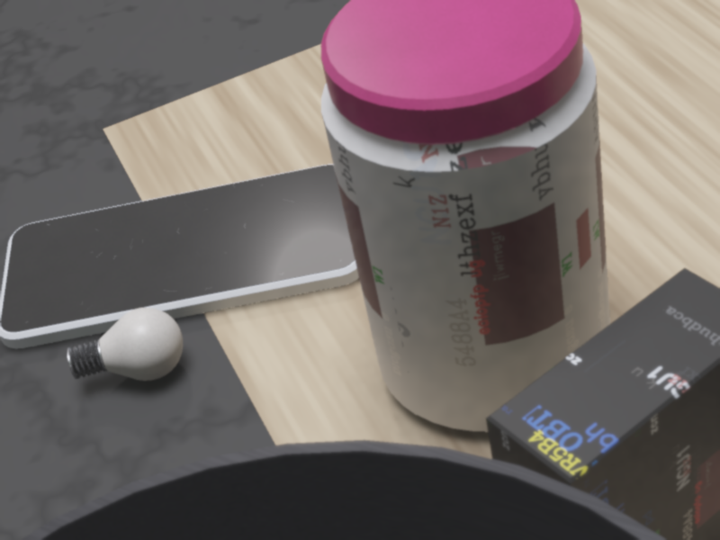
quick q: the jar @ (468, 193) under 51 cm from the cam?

yes

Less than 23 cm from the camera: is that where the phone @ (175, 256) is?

no

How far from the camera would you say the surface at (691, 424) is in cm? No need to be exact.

33 cm

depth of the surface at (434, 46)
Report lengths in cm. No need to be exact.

37 cm

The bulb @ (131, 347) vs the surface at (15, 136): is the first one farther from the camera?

no

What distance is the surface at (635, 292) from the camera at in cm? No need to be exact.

47 cm

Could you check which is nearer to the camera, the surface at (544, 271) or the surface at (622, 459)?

the surface at (622, 459)

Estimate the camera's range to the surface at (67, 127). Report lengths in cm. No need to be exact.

61 cm

